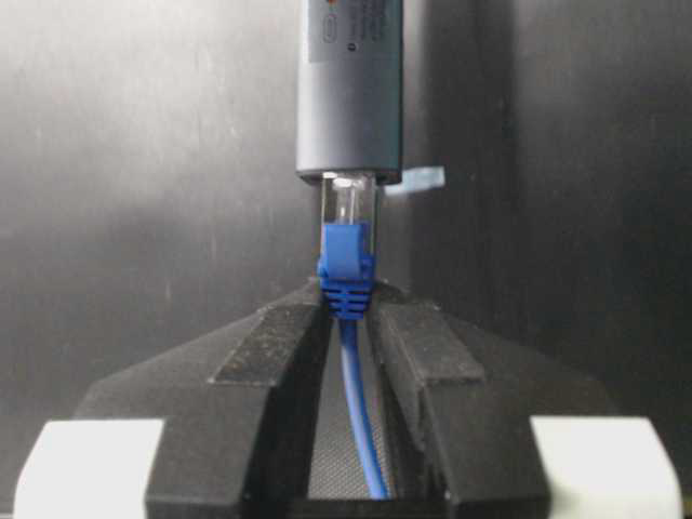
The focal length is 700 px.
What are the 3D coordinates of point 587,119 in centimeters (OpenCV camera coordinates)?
(7.1, -4.4, 20.4)

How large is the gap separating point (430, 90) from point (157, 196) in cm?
9.2

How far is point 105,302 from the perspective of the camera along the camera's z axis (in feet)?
0.733

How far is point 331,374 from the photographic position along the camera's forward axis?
208 mm

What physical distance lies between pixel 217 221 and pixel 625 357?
12.6 centimetres

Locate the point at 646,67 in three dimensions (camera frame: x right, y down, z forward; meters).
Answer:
(0.088, -0.058, 0.203)

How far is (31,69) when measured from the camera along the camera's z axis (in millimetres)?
239

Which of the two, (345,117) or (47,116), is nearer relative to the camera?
(345,117)

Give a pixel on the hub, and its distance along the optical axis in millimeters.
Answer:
[348, 88], 147 millimeters

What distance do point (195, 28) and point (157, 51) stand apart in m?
0.015

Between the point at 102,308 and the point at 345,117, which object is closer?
the point at 345,117

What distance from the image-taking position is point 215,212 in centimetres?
22.1

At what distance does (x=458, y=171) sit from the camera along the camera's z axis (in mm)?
209

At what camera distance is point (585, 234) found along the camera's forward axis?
20.0 centimetres

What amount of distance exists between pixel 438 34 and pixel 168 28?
0.089 meters

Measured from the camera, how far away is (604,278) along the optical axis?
19.8 centimetres

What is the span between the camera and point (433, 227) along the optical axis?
0.208m
